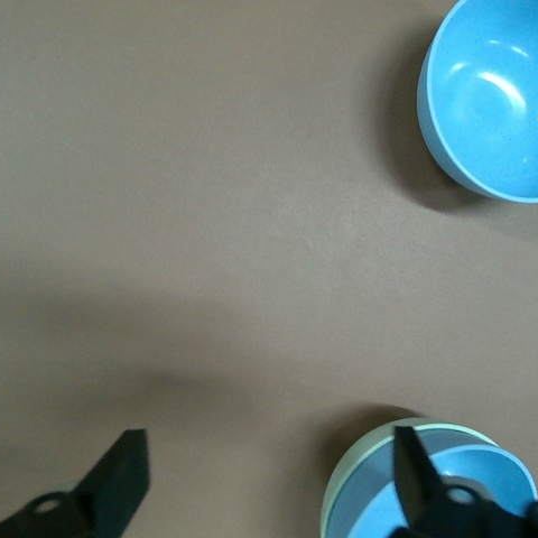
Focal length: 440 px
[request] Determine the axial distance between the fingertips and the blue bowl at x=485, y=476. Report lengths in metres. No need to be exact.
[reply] approximately 0.10 metres
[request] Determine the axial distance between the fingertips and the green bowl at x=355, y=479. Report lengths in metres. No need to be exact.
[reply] approximately 0.07 metres
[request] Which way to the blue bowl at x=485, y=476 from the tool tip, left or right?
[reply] right
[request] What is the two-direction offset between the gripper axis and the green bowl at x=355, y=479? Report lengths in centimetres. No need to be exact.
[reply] 4 centimetres to the right, 6 centimetres down
